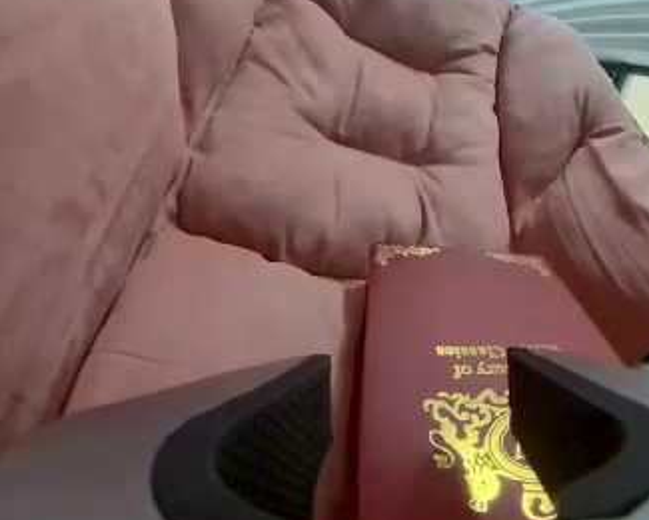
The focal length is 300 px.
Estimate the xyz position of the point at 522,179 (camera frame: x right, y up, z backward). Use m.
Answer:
(0.243, 0.096, -0.312)

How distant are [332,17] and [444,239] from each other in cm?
28.9

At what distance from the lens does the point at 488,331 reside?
16.9cm

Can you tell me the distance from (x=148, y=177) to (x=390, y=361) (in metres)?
0.167

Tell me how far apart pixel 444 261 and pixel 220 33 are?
26.7cm

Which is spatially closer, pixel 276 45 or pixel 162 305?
pixel 162 305

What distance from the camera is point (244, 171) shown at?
0.240 metres

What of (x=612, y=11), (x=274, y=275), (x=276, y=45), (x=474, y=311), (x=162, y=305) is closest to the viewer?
(x=162, y=305)

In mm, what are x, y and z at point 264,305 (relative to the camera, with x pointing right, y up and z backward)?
(-38, -29, -201)

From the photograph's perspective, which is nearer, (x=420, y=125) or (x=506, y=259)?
(x=506, y=259)

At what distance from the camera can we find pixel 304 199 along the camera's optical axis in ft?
0.853

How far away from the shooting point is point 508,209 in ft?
1.067

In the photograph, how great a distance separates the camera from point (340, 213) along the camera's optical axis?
0.273 m

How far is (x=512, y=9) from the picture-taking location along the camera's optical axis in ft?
1.096

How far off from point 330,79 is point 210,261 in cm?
21.4

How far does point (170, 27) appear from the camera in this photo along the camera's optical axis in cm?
17.3

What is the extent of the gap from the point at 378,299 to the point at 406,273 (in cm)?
3.6

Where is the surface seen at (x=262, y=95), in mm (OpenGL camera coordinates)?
(-63, 145, -256)

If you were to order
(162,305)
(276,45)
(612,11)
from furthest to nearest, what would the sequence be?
1. (612,11)
2. (276,45)
3. (162,305)

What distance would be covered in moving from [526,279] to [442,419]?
14.1cm

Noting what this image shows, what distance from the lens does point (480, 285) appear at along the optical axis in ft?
0.668

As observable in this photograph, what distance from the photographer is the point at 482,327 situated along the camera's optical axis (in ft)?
0.562
